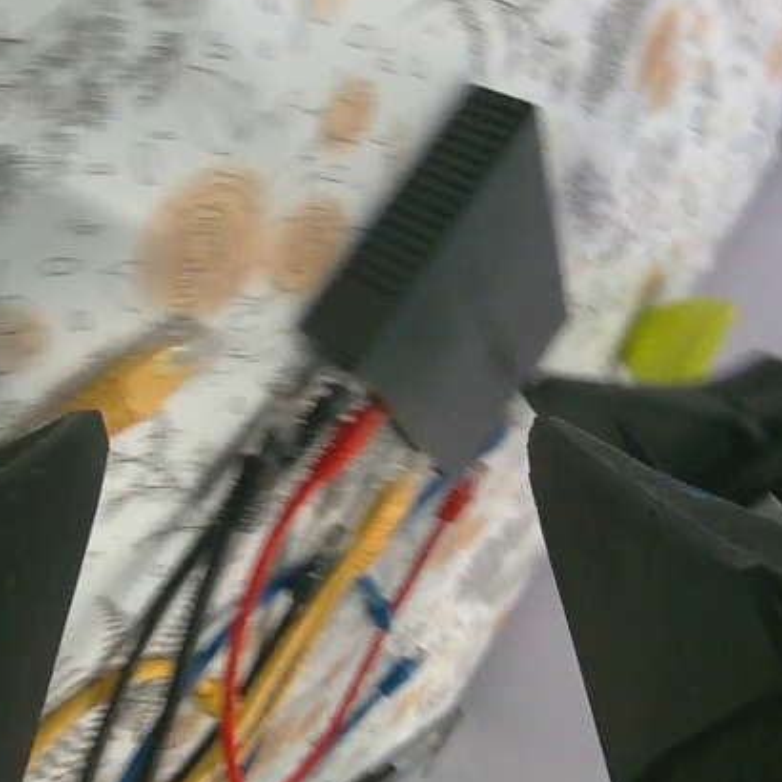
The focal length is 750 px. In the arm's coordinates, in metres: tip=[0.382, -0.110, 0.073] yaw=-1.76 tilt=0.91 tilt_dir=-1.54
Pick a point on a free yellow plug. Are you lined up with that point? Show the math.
Free yellow plug: pixel (134, 388)
Going straight down, the gripper lands at: (135, 324)
Offset right in the image: about -0.005 m
Offset up in the image: about -0.014 m
Image right, in the arm's axes = (cos(yaw), sin(yaw)) = (cos(-1.76), sin(-1.76)) = (-0.188, -0.982)
Image up, in the arm's axes = (-sin(yaw), cos(yaw)) = (0.982, -0.188)
Move = offset right * image right + offset up * image up = -0.005 * (-0.188, -0.982) + (-0.014) * (0.982, -0.188) = (-0.013, 0.008) m
Goal = tip + move = (0.382, -0.110) + (-0.013, 0.008) = (0.369, -0.102) m
Length of the move = sqrt((-0.013)^2 + 0.008^2) = 0.015 m
Lined up (within 0.02 m)? 0.015 < 0.02, so yes
